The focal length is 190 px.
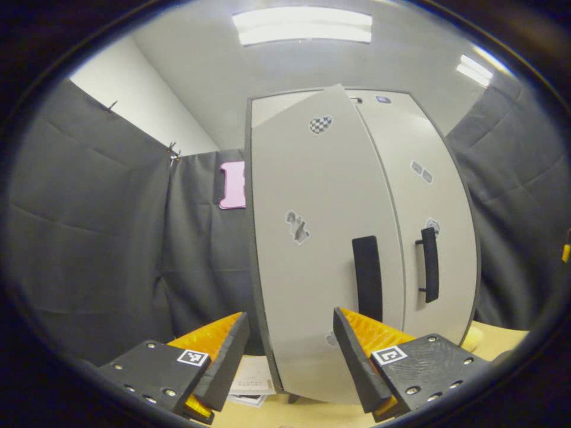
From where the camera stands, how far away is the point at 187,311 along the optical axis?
0.79m

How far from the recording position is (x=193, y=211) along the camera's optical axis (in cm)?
103.3

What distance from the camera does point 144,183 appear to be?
0.91 meters

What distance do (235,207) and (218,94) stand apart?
1.94 m

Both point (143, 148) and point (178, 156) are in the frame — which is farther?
point (178, 156)

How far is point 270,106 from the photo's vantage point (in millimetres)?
491

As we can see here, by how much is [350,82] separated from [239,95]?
4.396ft

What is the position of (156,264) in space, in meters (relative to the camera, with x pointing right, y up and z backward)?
(-0.712, -0.313, -0.843)

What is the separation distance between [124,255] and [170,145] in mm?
1025

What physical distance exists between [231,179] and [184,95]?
6.306 ft

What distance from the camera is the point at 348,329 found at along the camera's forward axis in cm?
10.1

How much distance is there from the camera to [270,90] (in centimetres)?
183.6

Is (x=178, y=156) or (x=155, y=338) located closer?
(x=155, y=338)

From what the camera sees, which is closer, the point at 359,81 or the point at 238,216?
the point at 238,216

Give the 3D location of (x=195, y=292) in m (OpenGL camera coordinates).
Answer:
(-0.467, -0.465, -0.834)

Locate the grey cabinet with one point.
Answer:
[320,101]

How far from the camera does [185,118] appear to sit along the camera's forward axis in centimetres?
194.5

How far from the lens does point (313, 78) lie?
1.59 m
